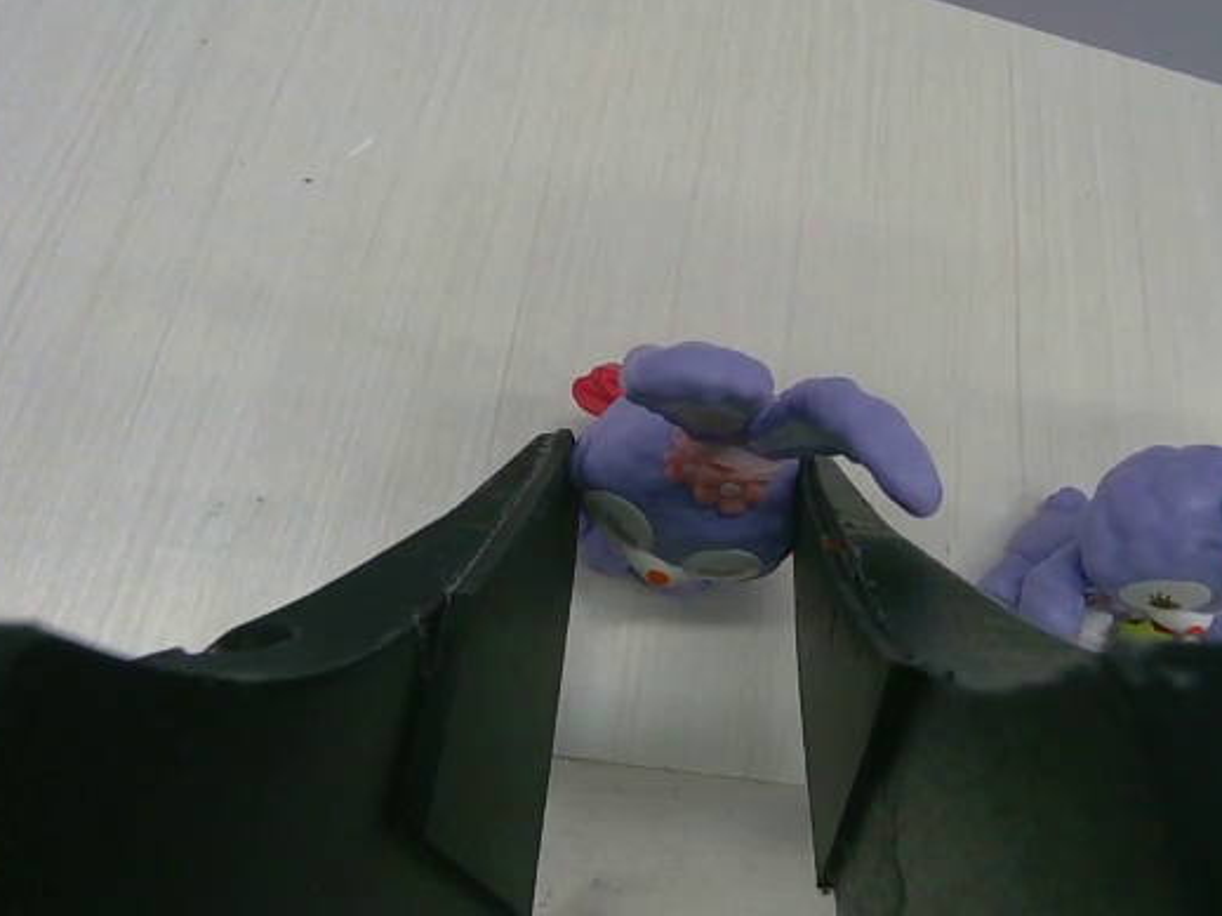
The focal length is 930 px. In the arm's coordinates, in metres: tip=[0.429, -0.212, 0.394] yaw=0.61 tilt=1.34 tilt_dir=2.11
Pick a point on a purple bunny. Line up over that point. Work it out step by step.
Purple bunny: at (1187, 538)
Where the gripper would land: (684, 467)
Gap right in the picture ≈ 0.077 m
Gap up in the picture ≈ -0.011 m
Picture right, in the arm's axes = (cos(yaw), sin(yaw)) = (cos(0.61), sin(0.61)) = (0.820, 0.573)
Picture up, in the arm's axes = (-sin(yaw), cos(yaw)) = (-0.573, 0.820)
Move = gap right × picture right + gap up × picture up = 0.077 × (0.820, 0.573) + (-0.011) × (-0.573, 0.820) = (0.069, 0.035) m
Goal = tip + move = (0.429, -0.212) + (0.069, 0.035) = (0.498, -0.177) m
Length of the move = √(0.069² + 0.035²) = 0.077 m
Lined up already (within 0.02 m)? 0.077 ≥ 0.02, so no
